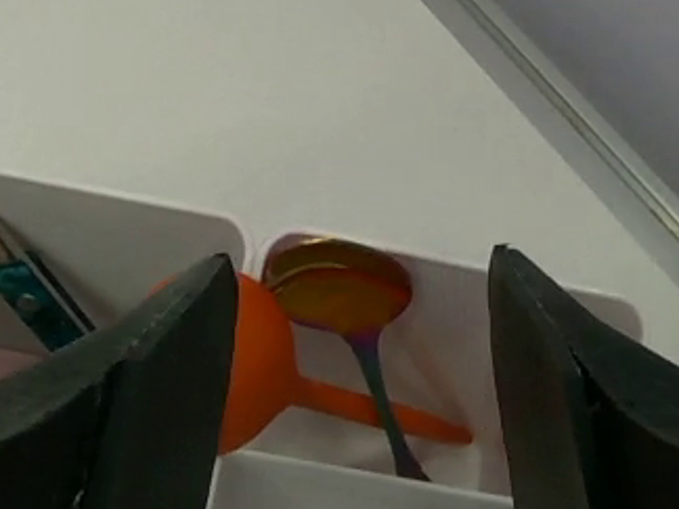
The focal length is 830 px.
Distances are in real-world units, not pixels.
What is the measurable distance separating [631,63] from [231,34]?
0.197 meters

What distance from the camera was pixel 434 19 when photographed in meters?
0.406

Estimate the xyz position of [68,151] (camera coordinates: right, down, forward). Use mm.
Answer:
(-113, -43, 351)

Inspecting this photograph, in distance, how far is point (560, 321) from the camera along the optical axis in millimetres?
106

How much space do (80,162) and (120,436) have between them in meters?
0.280

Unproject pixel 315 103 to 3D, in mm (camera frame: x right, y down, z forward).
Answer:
(-11, -69, 376)

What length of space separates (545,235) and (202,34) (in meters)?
0.184

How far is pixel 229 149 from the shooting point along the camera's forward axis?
1.182ft

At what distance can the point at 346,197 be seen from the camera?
35.6cm

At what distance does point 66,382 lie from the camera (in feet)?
0.302

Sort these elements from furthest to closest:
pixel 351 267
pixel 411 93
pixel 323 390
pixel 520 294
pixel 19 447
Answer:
pixel 411 93, pixel 323 390, pixel 351 267, pixel 520 294, pixel 19 447

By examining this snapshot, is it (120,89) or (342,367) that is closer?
(342,367)

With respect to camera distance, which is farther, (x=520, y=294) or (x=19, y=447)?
(x=520, y=294)

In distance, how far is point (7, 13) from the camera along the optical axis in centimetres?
37.9

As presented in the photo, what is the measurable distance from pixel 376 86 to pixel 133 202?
8.34 inches

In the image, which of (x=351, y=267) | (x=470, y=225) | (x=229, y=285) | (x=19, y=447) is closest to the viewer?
(x=19, y=447)

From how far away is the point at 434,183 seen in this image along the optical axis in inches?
14.33

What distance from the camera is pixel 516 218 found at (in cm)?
36.1

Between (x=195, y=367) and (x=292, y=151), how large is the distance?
25.0cm

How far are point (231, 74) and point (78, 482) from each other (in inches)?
12.52

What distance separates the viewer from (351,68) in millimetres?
387

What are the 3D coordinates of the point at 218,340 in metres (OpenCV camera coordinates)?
(-0.019, 0.013, 0.136)

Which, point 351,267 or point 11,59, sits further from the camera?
point 11,59
